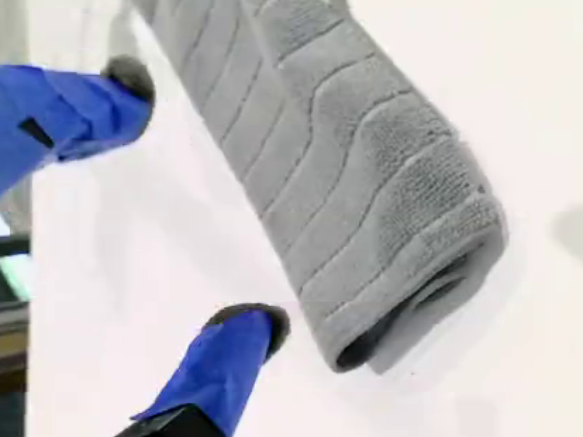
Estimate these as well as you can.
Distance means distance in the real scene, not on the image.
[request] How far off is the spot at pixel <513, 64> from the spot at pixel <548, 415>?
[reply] roughly 91mm
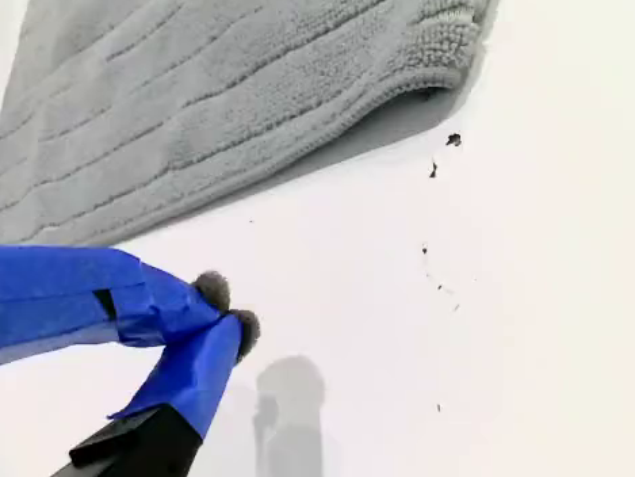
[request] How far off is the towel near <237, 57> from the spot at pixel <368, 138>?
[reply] roughly 78mm
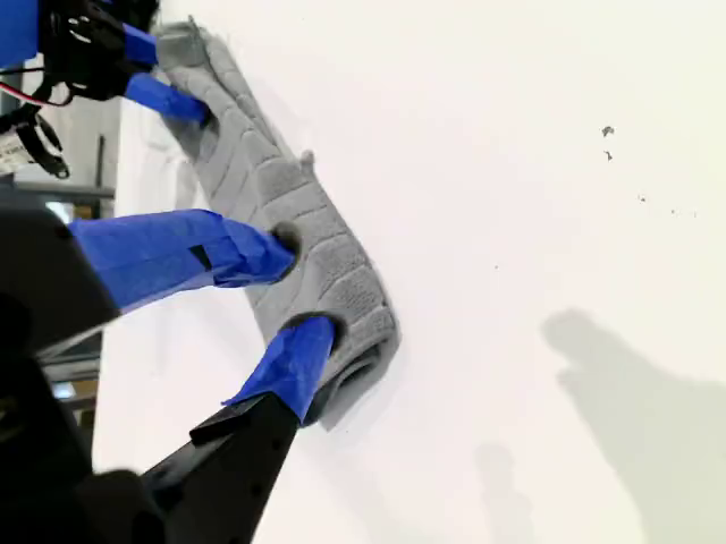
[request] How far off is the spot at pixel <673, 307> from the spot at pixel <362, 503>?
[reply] roughly 211mm
